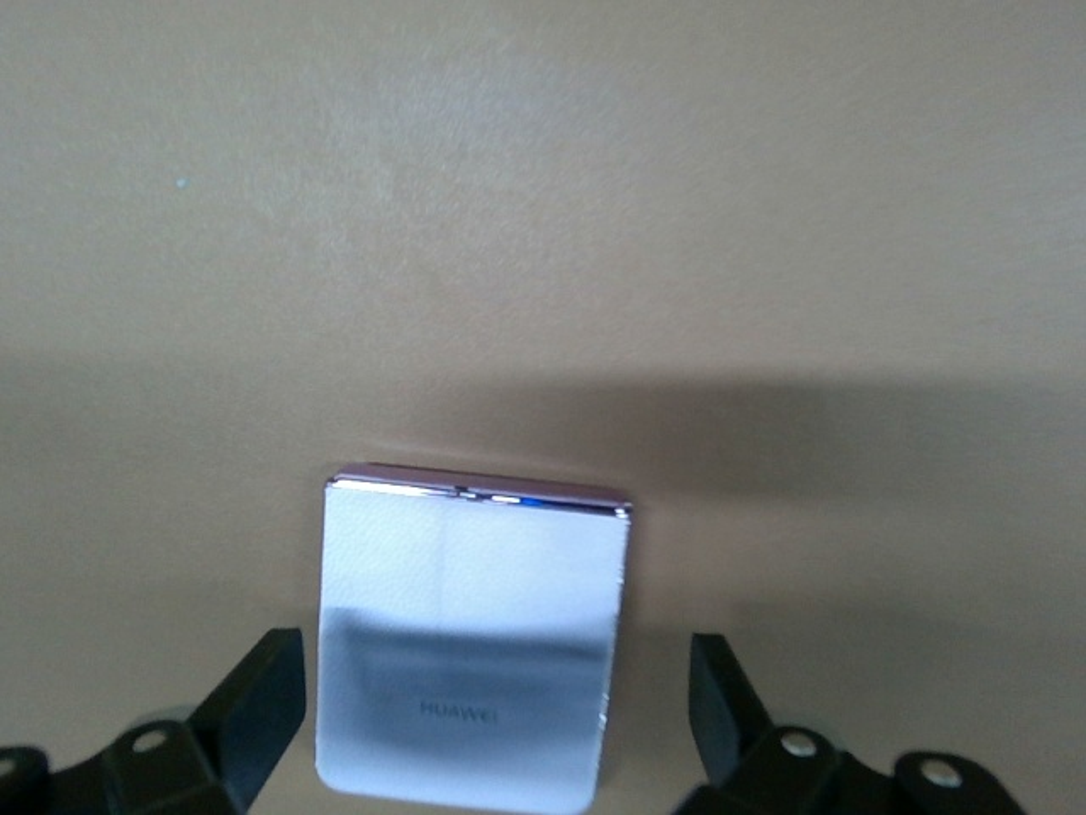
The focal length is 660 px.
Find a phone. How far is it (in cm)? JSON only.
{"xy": [469, 637], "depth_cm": 16.5}
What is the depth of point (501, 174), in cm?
16.1
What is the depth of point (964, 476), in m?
0.162
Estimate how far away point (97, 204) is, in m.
0.171
